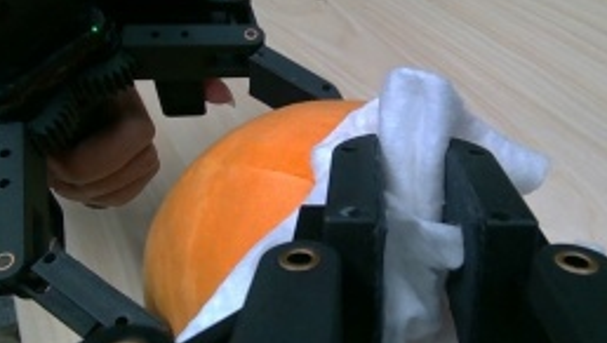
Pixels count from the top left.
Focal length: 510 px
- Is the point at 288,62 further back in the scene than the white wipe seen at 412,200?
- Yep
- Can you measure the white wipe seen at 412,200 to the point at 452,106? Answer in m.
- It comes to 0.031 metres.
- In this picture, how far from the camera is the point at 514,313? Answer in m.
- 0.074 metres from the camera.
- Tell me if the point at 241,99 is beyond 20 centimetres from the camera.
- Yep
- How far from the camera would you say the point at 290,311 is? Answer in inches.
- About 2.3 inches.
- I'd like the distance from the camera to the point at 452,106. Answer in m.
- That's 0.113 metres.
